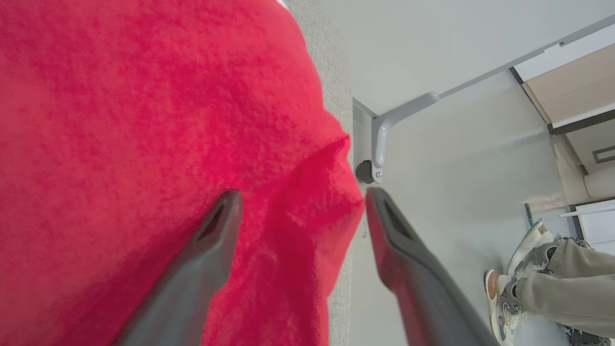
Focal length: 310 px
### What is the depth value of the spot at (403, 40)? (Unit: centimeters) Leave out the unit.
66.7

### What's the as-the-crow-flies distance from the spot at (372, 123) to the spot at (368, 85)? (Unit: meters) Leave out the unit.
0.146

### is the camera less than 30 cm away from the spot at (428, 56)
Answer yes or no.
no

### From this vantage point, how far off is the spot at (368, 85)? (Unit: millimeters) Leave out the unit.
790

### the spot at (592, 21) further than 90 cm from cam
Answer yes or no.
no

